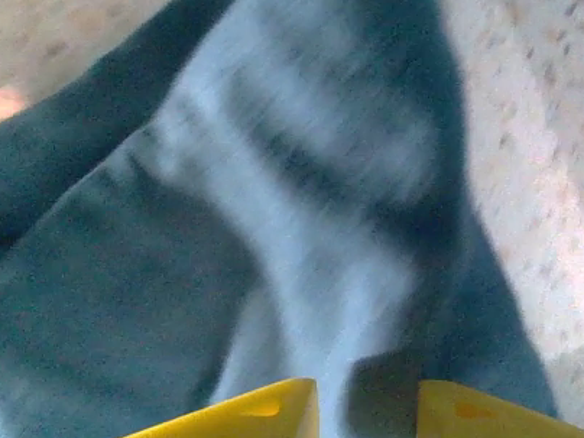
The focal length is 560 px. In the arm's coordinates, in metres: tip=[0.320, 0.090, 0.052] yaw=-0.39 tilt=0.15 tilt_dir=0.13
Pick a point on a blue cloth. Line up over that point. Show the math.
Blue cloth: at (302, 188)
Spot straight below the gripper: (350, 309)
Offset right in the picture ≈ -0.009 m
Offset up in the picture ≈ 0.027 m
Picture right, in the arm's axes = (cos(yaw), sin(yaw)) = (cos(-0.39), sin(-0.39)) = (0.925, -0.380)
Picture up, in the arm's axes = (-sin(yaw), cos(yaw)) = (0.380, 0.925)
Move = offset right · picture right + offset up · picture up = -0.009 · (0.925, -0.380) + 0.027 · (0.380, 0.925) = (0.002, 0.028) m
Target = tip + move = (0.320, 0.090) + (0.002, 0.028) = (0.322, 0.118) m
Distance to move = √(0.002² + 0.028²) = 0.028 m
Lined up before the move (within 0.02 m)? 0.028 ≥ 0.02, so no
